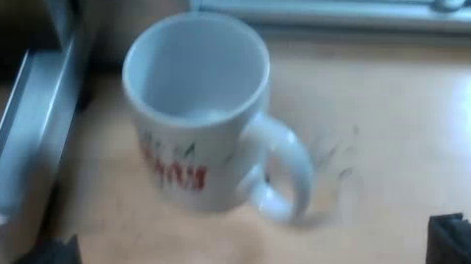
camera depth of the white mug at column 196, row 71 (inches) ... 15.1
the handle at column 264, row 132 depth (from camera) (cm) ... 32.0
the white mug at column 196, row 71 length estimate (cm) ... 12.4
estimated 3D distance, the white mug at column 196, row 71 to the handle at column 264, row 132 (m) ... 0.085
